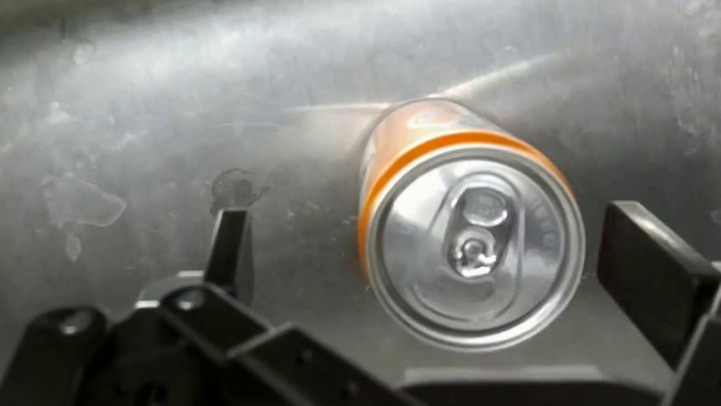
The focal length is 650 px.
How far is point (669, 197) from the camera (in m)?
0.256
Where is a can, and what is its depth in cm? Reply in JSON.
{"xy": [470, 219], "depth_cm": 16.2}
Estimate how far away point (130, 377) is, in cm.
10.4
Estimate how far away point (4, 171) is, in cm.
27.6
